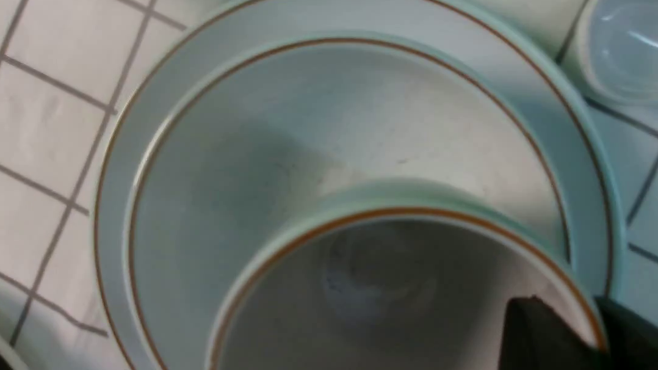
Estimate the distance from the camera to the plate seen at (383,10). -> 19.4 centimeters
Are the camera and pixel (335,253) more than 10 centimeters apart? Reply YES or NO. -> YES
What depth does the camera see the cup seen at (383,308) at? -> 18.4 centimeters
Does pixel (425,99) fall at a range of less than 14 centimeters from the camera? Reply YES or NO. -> NO
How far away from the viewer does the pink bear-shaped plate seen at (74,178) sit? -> No pink bear-shaped plate in view
